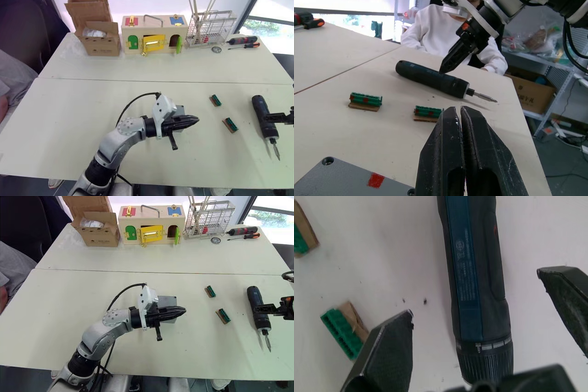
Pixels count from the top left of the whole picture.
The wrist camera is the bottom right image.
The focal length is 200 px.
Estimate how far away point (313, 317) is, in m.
0.153
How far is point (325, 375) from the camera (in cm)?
15.9
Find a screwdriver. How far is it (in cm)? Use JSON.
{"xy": [472, 258], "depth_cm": 11.7}
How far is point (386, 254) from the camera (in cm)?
14.8
